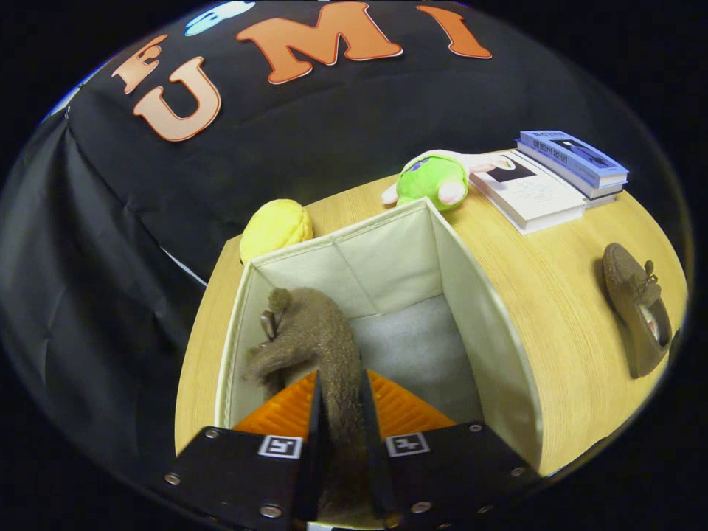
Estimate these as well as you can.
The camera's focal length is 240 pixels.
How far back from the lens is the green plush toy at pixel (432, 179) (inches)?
13.4 inches
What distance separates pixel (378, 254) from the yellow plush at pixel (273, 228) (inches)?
10.5 inches
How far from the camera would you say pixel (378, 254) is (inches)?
9.2 inches
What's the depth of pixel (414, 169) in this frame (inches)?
14.5 inches
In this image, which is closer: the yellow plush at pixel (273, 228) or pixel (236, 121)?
The yellow plush at pixel (273, 228)
